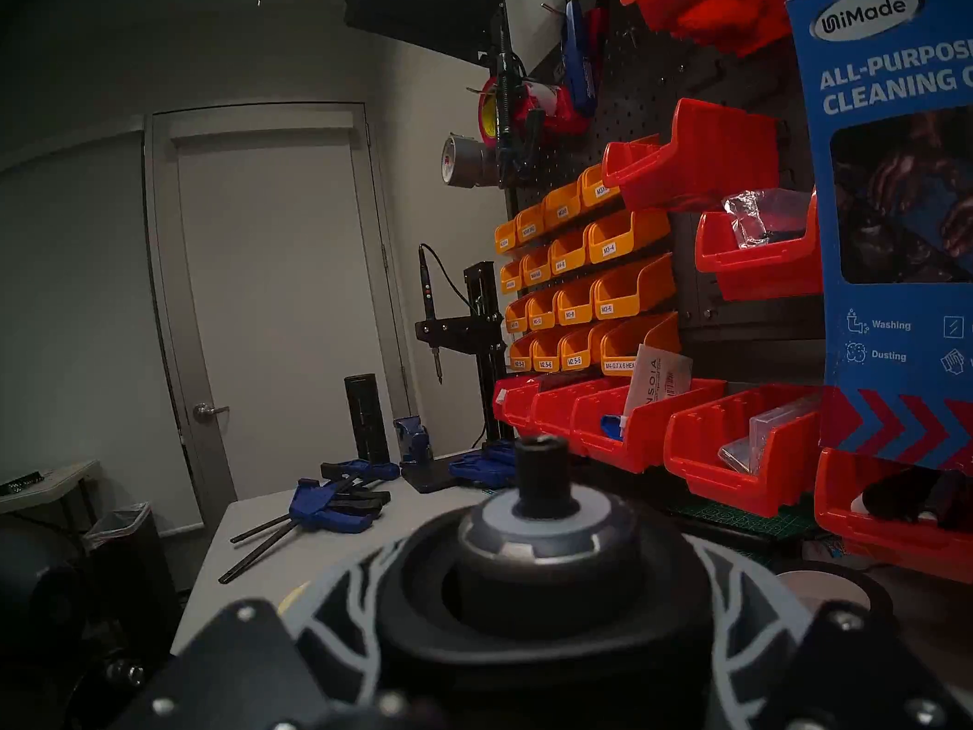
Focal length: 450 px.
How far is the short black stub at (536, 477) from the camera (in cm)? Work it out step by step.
Actual size: about 1.1 cm
Edge pixels: (516, 477), (570, 477)
Size in the image = 570 - 516 = 54 px
Depth = focal length * actual size / size in the image = 450 * 1.1 / 54 = 9.2 cm
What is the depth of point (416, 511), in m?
0.659
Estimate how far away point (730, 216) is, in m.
0.349
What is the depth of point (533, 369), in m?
0.823
